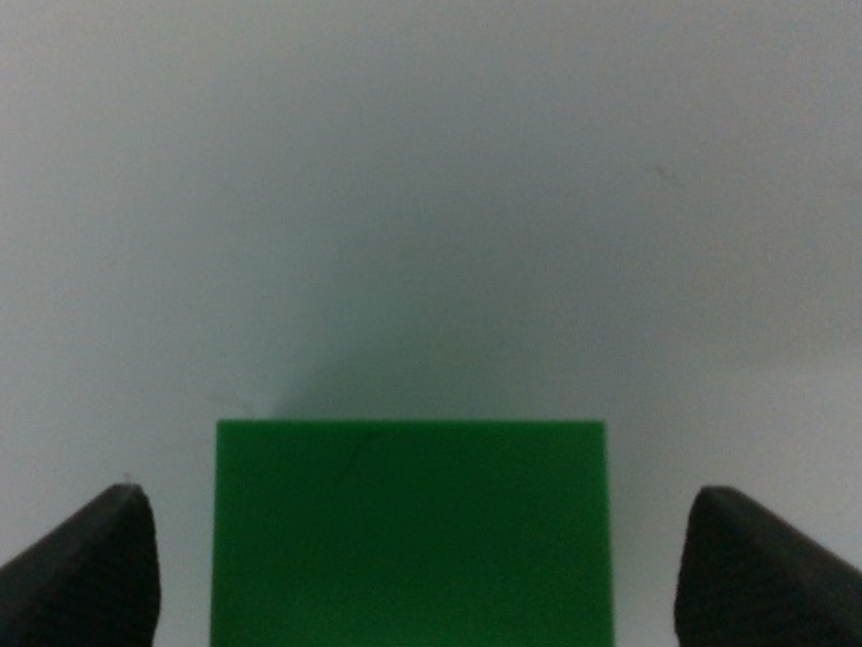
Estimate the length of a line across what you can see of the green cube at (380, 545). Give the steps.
Physical size ≈ 5.6 cm
Edges: (213, 545), (610, 545)
Size in pixels = 610 - 213 = 397 px
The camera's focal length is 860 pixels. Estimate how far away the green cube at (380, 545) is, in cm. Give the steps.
Depth = focal length * physical size / size in pixels = 860 * 5.6 / 397 = 12.1 cm
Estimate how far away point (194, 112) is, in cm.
16.1
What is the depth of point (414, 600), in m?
0.11
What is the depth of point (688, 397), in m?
0.16
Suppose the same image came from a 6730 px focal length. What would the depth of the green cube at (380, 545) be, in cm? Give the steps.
Depth = focal length * physical size / size in pixels = 6730 * 5.6 / 397 = 94.9 cm
